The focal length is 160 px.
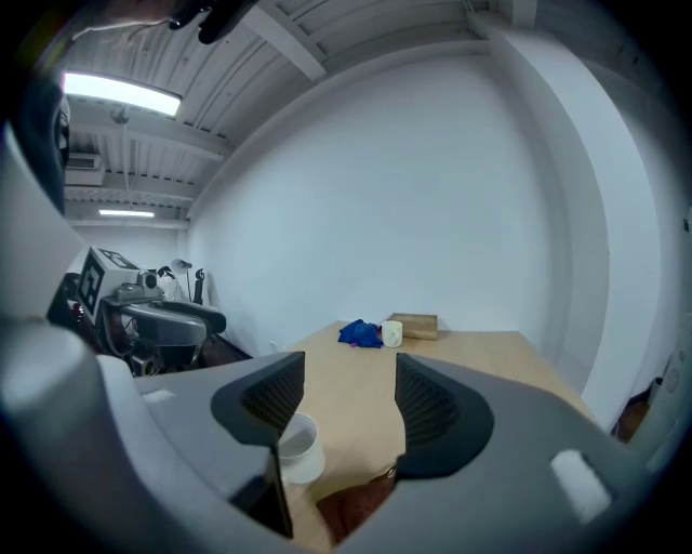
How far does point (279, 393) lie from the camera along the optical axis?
0.215ft

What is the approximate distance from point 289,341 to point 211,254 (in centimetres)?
206.2

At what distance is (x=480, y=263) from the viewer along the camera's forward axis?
595mm

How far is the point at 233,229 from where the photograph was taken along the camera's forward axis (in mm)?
1698

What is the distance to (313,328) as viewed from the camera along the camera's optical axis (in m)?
1.152

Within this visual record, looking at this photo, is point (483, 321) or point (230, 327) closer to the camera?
point (483, 321)

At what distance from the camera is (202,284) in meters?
2.363

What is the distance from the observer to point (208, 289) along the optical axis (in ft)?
7.717

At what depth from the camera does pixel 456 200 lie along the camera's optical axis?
620mm

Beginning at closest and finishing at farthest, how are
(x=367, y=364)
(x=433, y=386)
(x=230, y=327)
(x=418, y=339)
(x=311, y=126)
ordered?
(x=433, y=386)
(x=367, y=364)
(x=418, y=339)
(x=311, y=126)
(x=230, y=327)

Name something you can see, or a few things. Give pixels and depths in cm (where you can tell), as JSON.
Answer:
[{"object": "wooden box", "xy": [414, 325], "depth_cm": 66.2}, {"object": "mug", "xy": [296, 447]}]

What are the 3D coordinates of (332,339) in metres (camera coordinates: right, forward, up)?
(-0.075, 0.743, -0.310)

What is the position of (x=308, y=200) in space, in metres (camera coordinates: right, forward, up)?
(-0.278, 1.070, 0.516)

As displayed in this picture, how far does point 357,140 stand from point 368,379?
121.0 centimetres

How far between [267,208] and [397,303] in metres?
1.331

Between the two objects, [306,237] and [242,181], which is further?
[242,181]

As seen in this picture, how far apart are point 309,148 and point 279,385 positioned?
1.421 metres

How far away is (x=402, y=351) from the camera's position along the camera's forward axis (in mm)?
578
